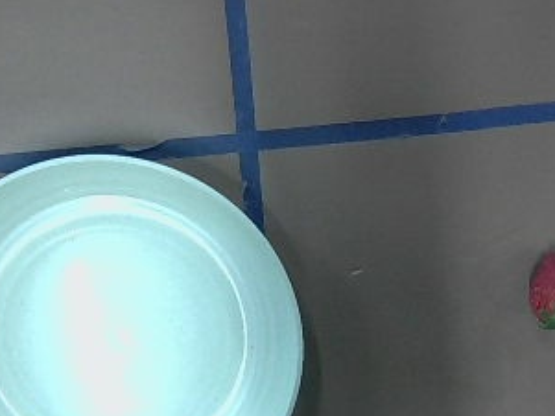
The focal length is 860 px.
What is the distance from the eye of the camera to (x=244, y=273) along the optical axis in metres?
0.440

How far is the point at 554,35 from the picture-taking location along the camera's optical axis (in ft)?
1.442

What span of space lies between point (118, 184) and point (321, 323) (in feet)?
0.421

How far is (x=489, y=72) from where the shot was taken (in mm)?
441

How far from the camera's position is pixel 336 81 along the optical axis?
0.440 meters

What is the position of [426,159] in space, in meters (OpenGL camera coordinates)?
(0.077, 0.025, -0.447)

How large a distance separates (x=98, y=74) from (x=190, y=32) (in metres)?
0.050

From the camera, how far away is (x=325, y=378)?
18.21 inches

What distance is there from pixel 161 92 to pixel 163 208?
58mm

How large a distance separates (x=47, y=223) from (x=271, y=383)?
142mm

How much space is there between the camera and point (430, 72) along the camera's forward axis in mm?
441

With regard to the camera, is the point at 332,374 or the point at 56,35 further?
the point at 332,374

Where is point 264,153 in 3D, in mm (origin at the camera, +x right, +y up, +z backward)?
(-7, 27, -444)

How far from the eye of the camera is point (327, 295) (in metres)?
0.456

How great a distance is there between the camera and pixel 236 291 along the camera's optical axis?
1.459 feet

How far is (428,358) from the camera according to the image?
46.3 cm

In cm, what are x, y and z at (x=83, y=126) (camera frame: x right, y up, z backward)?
(-9.7, 4.1, -44.0)

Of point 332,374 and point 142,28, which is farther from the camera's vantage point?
point 332,374

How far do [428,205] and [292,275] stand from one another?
80 millimetres
